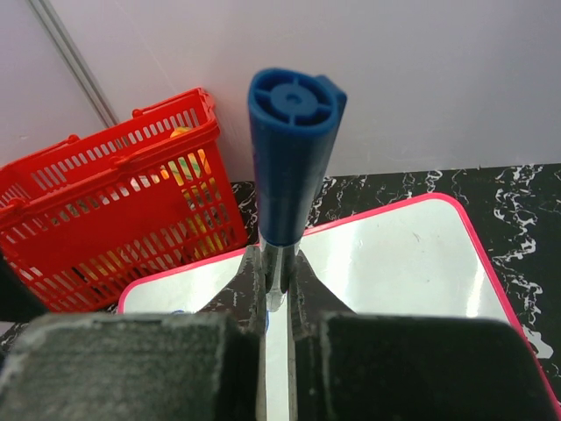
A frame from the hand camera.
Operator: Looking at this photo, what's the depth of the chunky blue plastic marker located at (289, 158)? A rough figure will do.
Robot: 5 cm
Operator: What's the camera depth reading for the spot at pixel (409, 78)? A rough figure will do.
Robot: 57 cm
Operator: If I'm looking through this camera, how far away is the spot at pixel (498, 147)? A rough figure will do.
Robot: 58 cm
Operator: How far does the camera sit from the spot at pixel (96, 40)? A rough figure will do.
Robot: 76 cm
